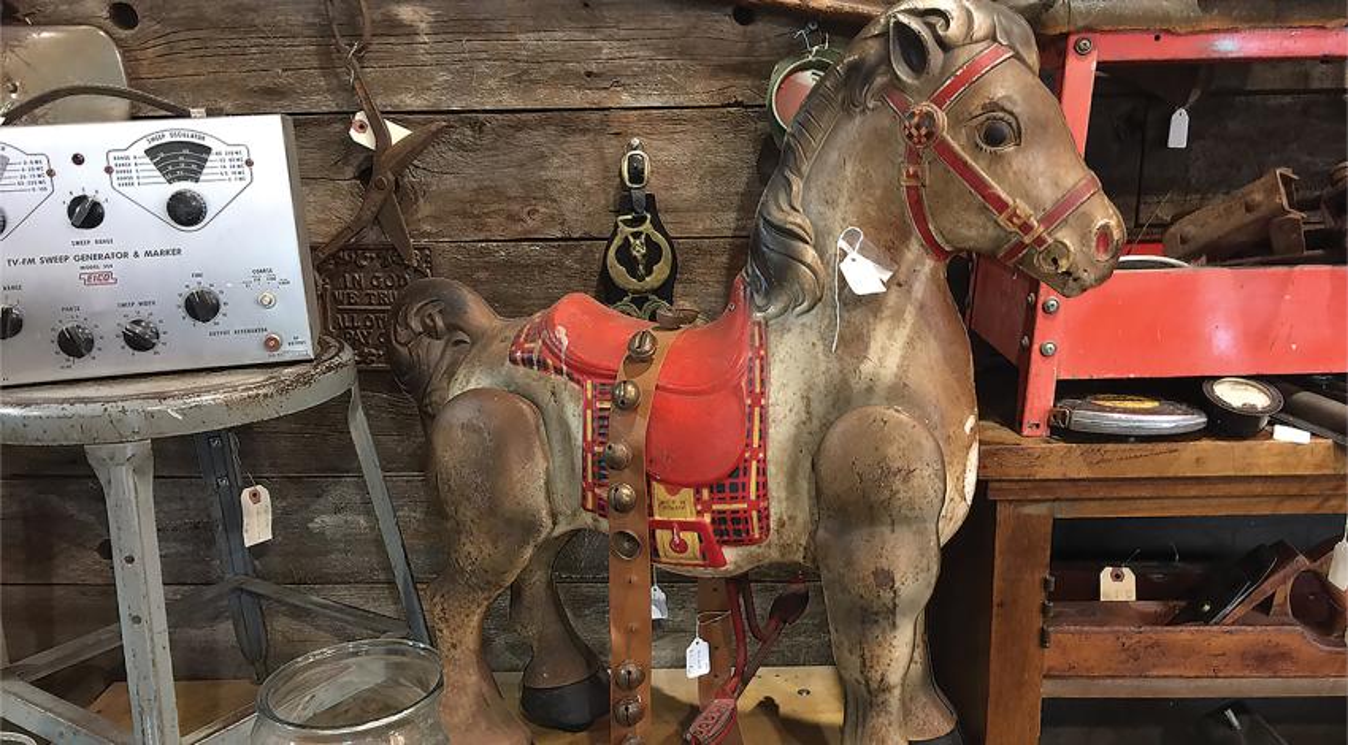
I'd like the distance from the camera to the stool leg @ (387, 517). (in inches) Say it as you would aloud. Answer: Forty-six inches.
